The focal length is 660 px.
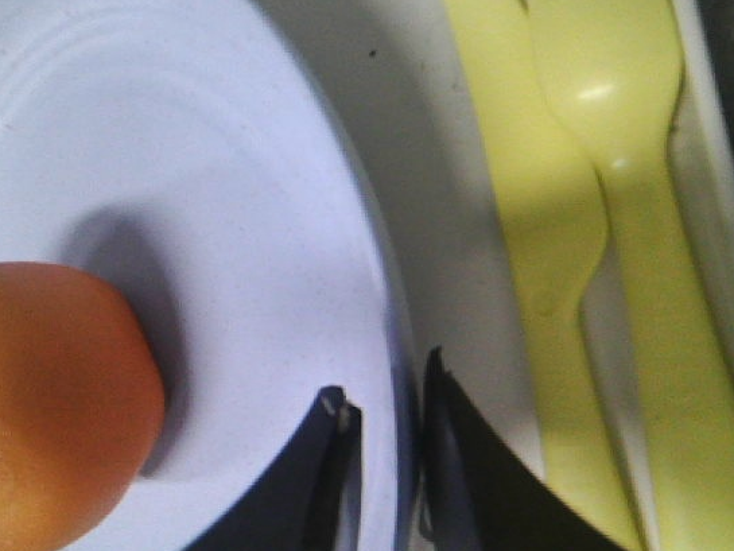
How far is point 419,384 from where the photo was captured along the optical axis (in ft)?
0.510

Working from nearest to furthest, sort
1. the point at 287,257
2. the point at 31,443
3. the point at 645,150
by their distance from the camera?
the point at 645,150 → the point at 31,443 → the point at 287,257

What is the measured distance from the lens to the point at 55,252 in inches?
8.43

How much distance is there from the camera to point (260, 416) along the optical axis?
17.6cm

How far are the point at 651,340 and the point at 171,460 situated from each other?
135 mm

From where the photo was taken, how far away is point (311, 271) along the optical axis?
164 mm

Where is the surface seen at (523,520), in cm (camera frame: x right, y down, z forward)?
(1.7, 2.6, 7.3)

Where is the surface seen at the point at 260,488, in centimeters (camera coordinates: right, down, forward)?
(-1.3, 2.6, 8.2)

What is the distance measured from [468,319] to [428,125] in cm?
4.6

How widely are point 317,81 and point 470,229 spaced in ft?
0.186

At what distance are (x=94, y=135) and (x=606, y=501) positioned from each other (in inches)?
6.63

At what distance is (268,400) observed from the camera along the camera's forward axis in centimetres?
17.5

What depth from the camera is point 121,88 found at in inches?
7.44

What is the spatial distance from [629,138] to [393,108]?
58mm

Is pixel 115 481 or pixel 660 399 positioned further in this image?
pixel 115 481

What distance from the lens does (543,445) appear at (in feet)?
0.472

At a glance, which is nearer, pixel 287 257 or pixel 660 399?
pixel 660 399

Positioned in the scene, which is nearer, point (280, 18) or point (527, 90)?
point (527, 90)

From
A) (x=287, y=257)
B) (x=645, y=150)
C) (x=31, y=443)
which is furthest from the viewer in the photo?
(x=287, y=257)

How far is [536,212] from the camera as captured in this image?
13.9cm

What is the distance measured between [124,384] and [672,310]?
0.417 ft

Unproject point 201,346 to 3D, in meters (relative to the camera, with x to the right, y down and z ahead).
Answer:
(-0.046, 0.020, 0.185)

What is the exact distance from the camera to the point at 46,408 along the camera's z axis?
149 mm
